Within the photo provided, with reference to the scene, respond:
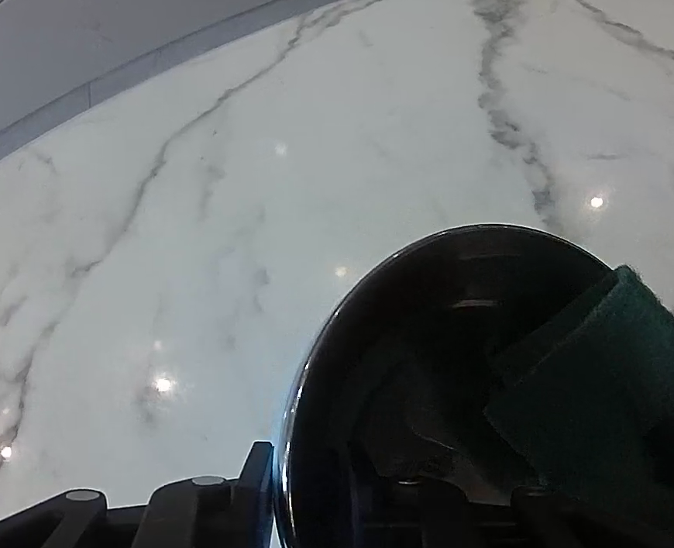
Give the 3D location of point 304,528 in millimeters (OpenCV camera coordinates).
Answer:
(-6, 51, 109)

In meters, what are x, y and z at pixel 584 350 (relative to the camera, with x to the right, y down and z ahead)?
(0.070, 0.021, 0.152)

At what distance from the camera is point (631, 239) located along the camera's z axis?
260mm

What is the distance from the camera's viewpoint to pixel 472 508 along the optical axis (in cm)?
9.9

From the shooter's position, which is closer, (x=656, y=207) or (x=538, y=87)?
(x=656, y=207)

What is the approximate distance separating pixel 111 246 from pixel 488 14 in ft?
1.038

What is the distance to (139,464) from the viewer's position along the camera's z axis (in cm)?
24.3

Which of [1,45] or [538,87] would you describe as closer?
[538,87]

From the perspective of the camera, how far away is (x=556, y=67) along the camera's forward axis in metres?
0.347

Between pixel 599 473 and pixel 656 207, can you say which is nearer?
pixel 599 473

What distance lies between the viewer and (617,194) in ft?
0.912

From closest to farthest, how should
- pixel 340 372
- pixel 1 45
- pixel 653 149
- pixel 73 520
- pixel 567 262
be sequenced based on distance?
pixel 73 520
pixel 340 372
pixel 567 262
pixel 653 149
pixel 1 45

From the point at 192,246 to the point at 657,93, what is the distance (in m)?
0.304

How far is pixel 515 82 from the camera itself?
345mm

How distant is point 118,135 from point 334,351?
1.084 feet

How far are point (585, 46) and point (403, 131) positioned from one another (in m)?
0.155

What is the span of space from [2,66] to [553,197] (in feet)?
4.505

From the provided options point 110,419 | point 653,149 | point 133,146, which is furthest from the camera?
point 133,146

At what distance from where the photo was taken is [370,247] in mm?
289

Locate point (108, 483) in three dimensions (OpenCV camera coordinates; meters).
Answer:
(-0.106, 0.096, 0.240)

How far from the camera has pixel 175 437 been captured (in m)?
0.248

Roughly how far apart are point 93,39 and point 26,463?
49.96 inches

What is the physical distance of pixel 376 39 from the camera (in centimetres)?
40.2
